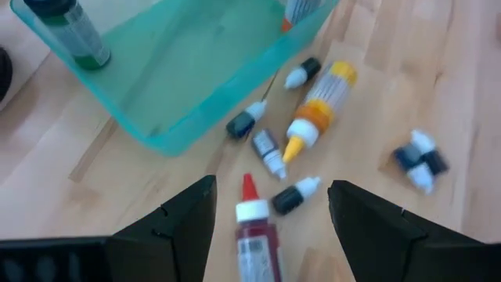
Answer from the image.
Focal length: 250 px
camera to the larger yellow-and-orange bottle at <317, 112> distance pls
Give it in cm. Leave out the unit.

23

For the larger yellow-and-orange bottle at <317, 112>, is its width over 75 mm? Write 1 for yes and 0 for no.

0

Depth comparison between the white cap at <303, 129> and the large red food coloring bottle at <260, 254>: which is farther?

white cap

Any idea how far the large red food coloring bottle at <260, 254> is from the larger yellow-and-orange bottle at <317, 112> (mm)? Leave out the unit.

131

